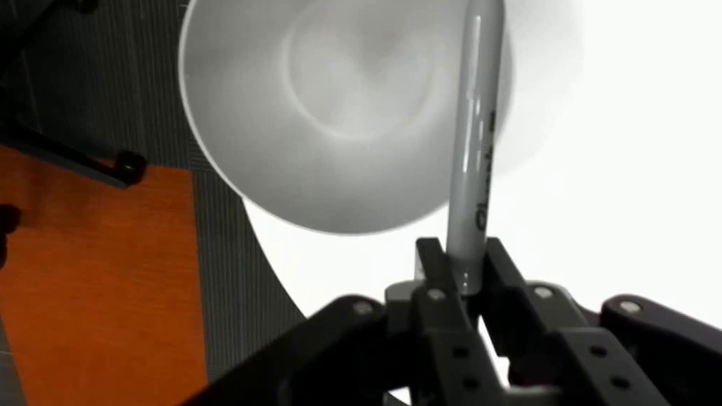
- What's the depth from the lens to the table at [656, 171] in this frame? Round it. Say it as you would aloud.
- thirty-four centimetres
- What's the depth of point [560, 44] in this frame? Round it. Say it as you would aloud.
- thirty-one centimetres
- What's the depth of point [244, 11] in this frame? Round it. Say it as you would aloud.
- twenty-nine centimetres
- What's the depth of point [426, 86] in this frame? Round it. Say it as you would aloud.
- thirty-two centimetres
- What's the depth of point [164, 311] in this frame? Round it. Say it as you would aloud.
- one hundred forty-three centimetres
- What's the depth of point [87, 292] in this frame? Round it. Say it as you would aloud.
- one hundred forty-three centimetres
